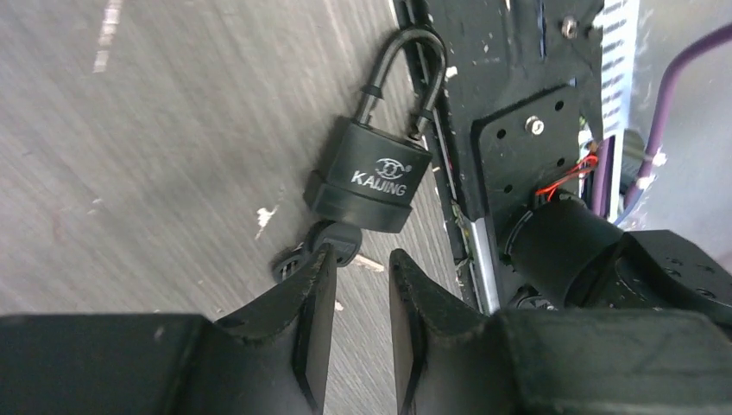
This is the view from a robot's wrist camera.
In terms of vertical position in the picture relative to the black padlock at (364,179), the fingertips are further down.
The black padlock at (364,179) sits 182 mm from the camera.
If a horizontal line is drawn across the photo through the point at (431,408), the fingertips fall above it.
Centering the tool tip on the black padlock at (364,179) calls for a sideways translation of 2 mm right.
